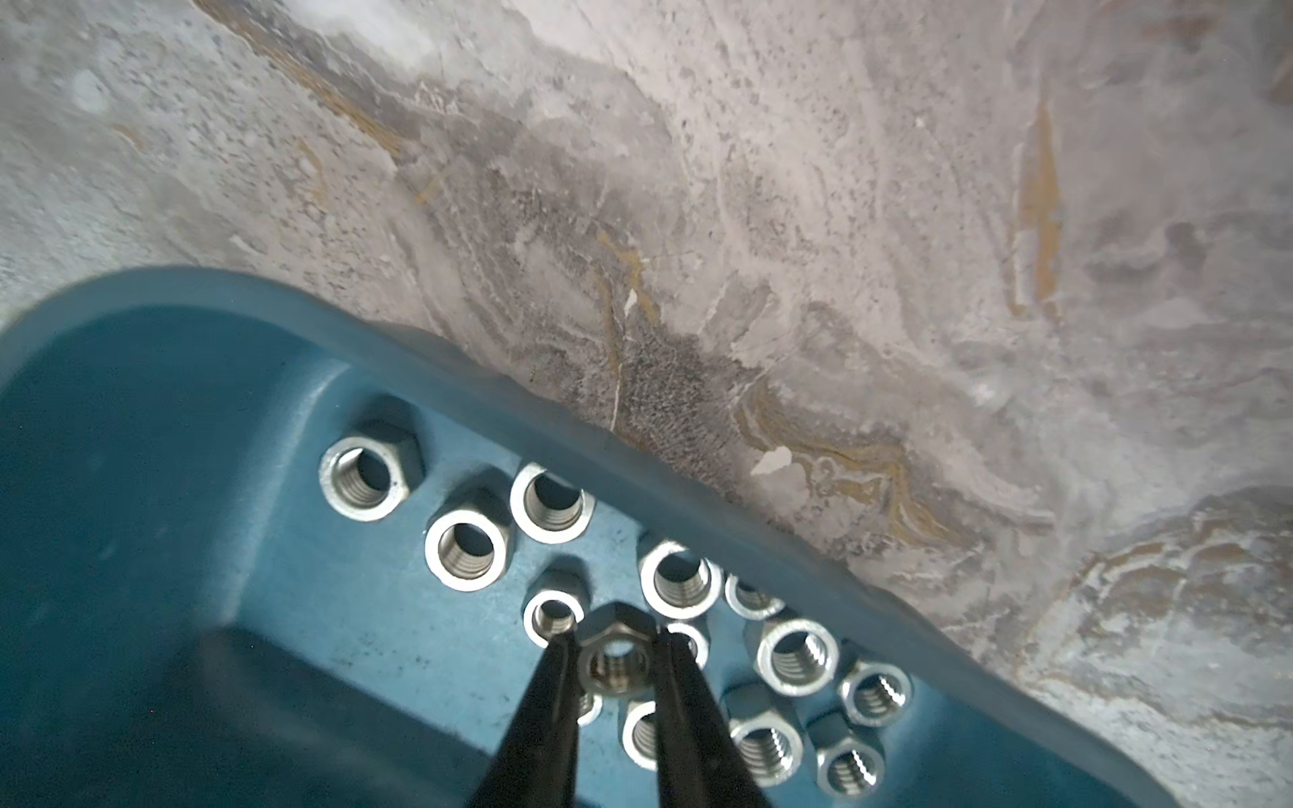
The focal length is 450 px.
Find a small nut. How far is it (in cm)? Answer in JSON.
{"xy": [850, 761], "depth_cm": 14.7}
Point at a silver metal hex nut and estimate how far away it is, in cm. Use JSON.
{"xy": [792, 646], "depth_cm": 14.3}
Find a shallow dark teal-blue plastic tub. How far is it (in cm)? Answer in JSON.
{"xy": [244, 654], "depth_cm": 14.5}
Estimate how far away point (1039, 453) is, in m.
0.135
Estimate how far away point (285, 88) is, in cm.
12.3
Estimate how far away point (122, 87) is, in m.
0.124
